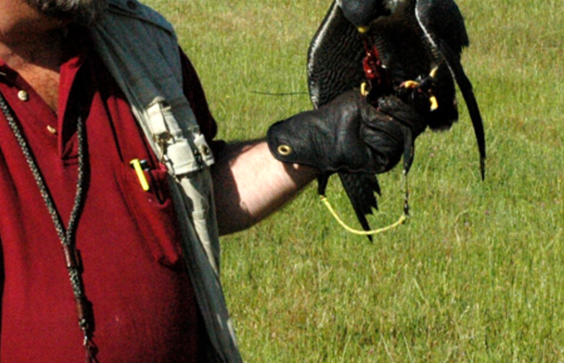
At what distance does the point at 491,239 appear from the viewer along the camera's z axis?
228 inches

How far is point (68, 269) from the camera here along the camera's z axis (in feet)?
7.16

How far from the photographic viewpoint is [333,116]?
8.72 feet

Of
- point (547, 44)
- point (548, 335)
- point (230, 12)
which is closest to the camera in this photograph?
point (548, 335)

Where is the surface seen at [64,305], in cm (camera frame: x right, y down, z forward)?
(-43, 24, 218)

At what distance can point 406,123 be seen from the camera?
8.51ft

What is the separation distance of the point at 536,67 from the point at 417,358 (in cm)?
596

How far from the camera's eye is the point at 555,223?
6.07m

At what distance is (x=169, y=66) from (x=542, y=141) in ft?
18.9

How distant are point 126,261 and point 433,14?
32.7 inches

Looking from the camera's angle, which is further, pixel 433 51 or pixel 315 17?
pixel 315 17

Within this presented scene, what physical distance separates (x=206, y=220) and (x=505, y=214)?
4036mm

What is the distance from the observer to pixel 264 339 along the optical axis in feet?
15.4

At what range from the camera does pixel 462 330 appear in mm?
4734

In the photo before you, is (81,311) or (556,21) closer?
(81,311)

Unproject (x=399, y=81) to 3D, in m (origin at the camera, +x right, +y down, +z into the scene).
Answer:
(0.28, -0.23, 2.60)

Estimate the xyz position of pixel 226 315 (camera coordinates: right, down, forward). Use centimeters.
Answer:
(-12, 29, 243)

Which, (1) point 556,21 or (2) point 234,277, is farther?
(1) point 556,21

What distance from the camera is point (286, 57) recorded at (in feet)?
33.7

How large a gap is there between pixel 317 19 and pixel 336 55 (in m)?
9.85

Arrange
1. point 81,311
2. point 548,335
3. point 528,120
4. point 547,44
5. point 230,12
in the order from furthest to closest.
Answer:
1. point 230,12
2. point 547,44
3. point 528,120
4. point 548,335
5. point 81,311

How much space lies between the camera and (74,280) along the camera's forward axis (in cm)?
217

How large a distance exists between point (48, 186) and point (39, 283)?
20 centimetres
